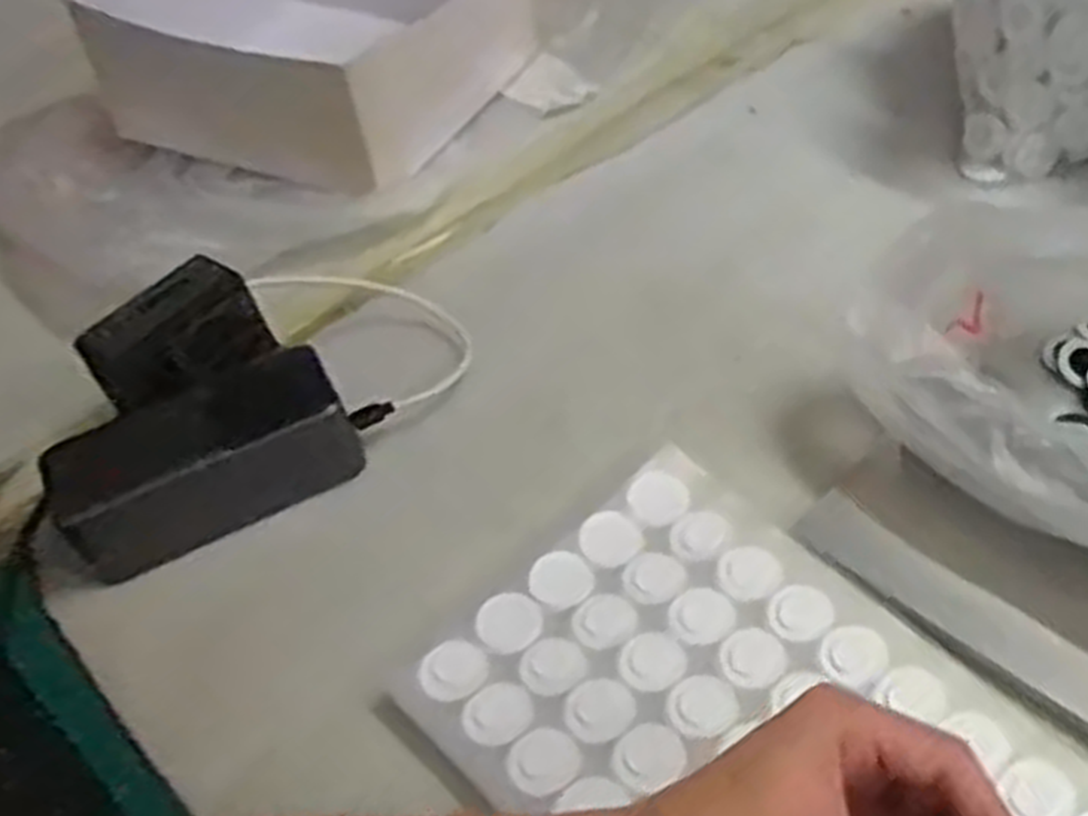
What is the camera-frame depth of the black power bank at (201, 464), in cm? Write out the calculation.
Edges: (56, 528), (339, 401)
Actual size parallel to the image plane ≈ 14.3 cm
Size in pixels = √((339 - 56)² + (528 - 401)²) = 310 px
Focal length ≈ 1180 px
Depth = focal length · actual size / size in pixels = 1180 · 14.3 / 310 = 54.4 cm
